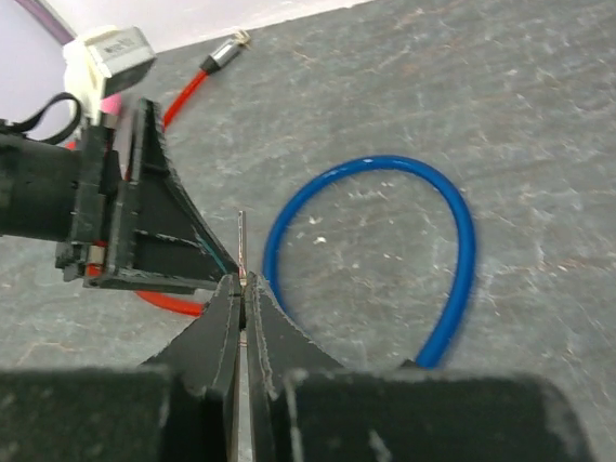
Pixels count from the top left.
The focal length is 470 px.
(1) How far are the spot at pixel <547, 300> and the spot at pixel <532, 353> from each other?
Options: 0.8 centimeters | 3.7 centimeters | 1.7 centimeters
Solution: 3.7 centimeters
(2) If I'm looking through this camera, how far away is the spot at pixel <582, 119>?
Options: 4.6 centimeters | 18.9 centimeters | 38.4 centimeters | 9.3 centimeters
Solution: 38.4 centimeters
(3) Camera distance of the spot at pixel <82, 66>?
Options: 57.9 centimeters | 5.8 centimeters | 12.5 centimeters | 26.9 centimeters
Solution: 26.9 centimeters
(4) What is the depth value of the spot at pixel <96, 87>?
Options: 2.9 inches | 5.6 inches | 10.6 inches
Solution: 10.6 inches
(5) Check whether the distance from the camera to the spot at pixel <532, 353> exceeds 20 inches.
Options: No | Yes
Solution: No
